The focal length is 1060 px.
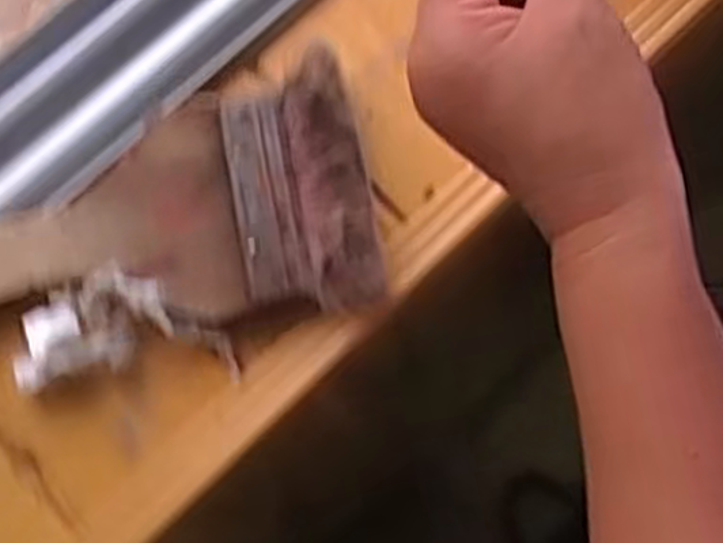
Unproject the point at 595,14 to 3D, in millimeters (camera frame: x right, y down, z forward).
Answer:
(72, -79, 318)

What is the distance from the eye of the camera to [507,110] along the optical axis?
322 mm

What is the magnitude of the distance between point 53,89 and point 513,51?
0.804ft

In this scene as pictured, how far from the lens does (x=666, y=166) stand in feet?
1.036

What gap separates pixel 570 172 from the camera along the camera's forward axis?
31.9 cm

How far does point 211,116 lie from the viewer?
1.470 feet

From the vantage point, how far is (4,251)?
441 mm

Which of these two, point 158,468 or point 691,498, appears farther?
point 158,468

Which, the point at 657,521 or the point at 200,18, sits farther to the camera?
the point at 200,18

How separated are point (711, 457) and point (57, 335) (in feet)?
0.833

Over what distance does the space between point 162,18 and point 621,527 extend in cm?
30.9

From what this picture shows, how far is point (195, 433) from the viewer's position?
44.1cm

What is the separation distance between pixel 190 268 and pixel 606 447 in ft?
0.628

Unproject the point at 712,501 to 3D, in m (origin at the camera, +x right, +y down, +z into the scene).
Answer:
(0.099, 0.064, 0.304)

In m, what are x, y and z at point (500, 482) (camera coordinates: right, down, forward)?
(0.165, 0.247, 1.277)

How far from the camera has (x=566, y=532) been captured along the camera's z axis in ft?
4.069

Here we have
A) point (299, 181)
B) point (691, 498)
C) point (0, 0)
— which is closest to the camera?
point (691, 498)

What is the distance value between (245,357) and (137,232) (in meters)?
0.068

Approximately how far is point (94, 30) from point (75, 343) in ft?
0.478

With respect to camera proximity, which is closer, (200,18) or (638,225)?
(638,225)

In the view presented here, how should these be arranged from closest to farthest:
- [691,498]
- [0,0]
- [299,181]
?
[691,498], [299,181], [0,0]

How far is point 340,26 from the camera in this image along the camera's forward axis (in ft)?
1.523

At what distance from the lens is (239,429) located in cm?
44.2
